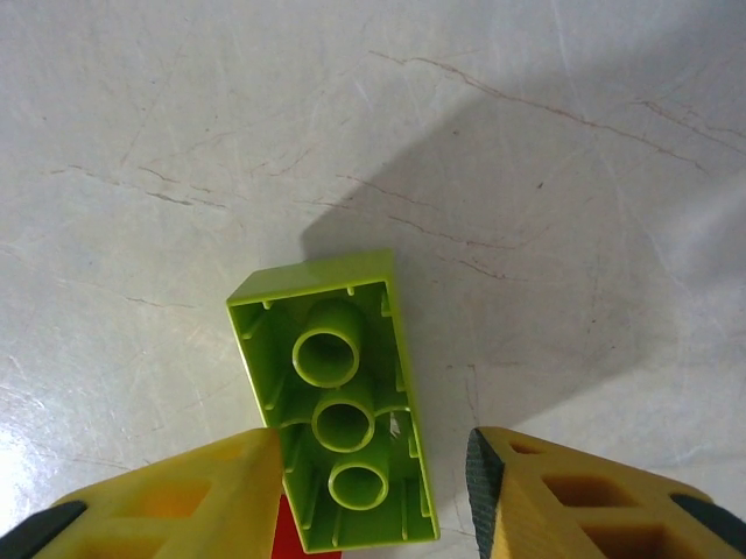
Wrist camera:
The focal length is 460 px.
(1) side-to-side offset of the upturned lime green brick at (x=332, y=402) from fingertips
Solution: 8 millimetres to the left.
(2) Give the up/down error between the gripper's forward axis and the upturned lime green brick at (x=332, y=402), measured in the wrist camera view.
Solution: 10 millimetres up.
